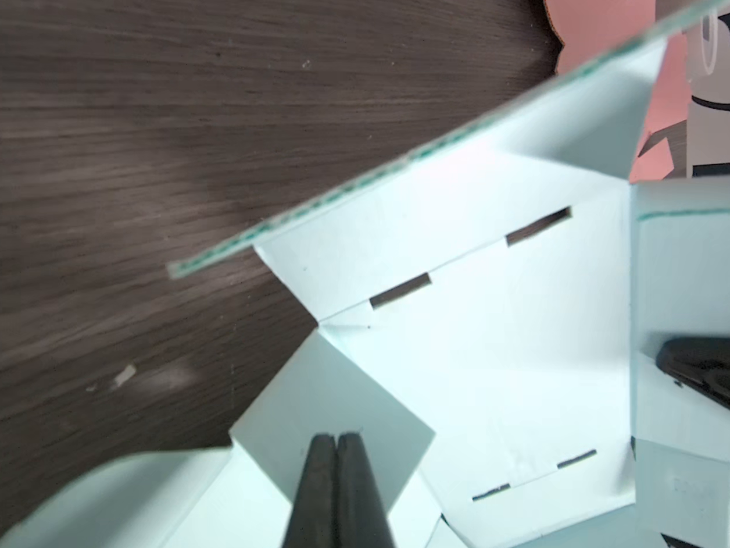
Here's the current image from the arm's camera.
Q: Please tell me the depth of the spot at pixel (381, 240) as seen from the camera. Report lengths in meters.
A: Approximately 0.113 meters
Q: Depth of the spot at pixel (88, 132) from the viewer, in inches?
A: Approximately 3.7 inches
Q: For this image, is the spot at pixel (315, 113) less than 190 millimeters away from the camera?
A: Yes
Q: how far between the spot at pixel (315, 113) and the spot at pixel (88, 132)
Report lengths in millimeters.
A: Approximately 76 millimeters
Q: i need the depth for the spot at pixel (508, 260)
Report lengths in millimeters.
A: Approximately 127 millimeters
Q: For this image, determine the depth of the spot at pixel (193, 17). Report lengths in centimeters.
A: Approximately 10.9 centimeters
